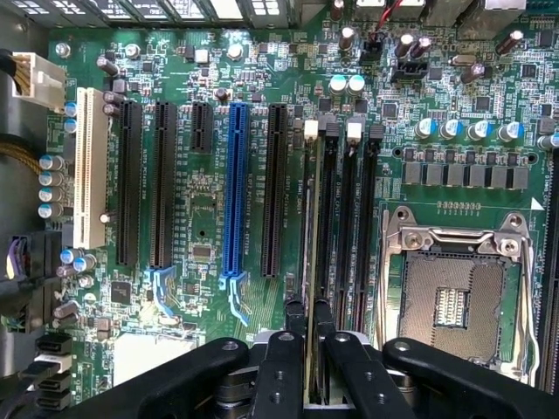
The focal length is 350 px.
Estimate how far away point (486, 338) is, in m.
0.18
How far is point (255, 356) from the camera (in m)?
0.10
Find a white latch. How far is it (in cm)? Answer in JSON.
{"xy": [310, 130], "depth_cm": 16.4}
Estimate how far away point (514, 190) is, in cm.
17.3
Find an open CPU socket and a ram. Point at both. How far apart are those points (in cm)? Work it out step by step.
Open CPU socket: pixel (454, 293), depth ≈ 17.7 cm
Ram: pixel (310, 227), depth ≈ 18.3 cm
Gap in the image plane ≈ 8.2 cm
Depth gap = 18.3 - 17.7 = 0.6 cm
Distance = sqrt(gap in the image plane^2 + depth gap^2) = sqrt(8.2^2 + 0.6^2) = 8.2 cm
